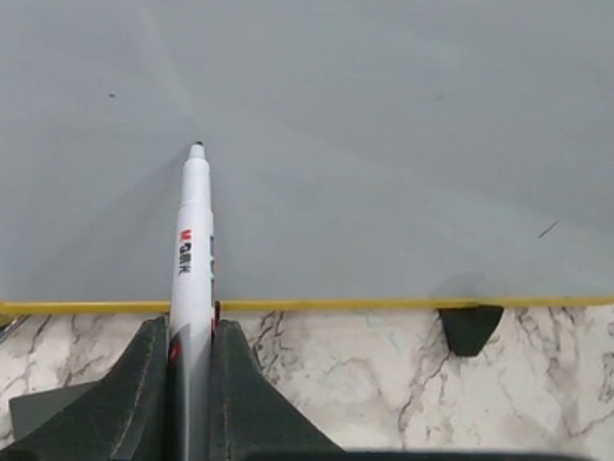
<question>am i right that point (285, 312) is further from camera than point (252, 275)</question>
<answer>yep</answer>
<question>Find the difference in distance from the camera, point (268, 325) versus point (32, 187). Tell me briefly.</question>
<answer>Looks like 10.2 cm.</answer>
<question>Given point (223, 200) and point (20, 69), return the one farther from the camera. Answer in a sentence.</question>
<answer>Point (223, 200) is further.</answer>
